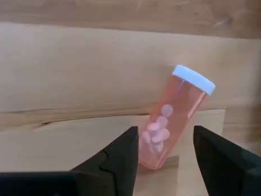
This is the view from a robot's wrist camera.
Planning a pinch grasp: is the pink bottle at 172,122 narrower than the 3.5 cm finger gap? Yep.
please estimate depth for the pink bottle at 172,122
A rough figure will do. 12 cm.
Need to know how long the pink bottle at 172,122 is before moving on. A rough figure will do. 7 cm.
